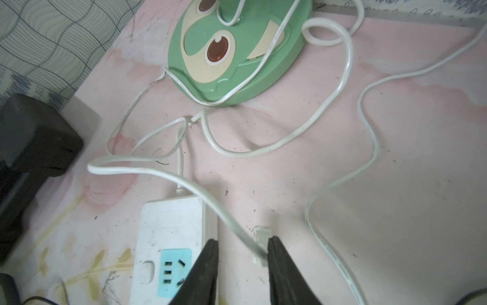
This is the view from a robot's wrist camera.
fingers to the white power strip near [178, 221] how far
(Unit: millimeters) 91 mm.
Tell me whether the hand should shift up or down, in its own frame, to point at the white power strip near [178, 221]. Down.
